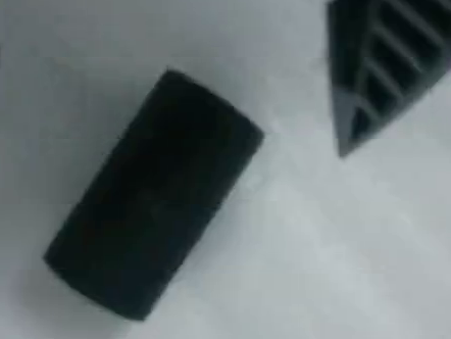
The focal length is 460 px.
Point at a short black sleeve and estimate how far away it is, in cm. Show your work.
Pixel: (153, 196)
Edges: (87, 297), (220, 97)
Apparent span = √((220 - 87)² + (297 - 97)²) = 240 px
True span ≈ 6.8 cm
Distance = focal length · true span / apparent span = 460 · 6.8 / 240 = 13.0 cm
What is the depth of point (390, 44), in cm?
7.9
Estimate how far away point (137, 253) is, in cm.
13.1
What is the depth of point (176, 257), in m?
0.136
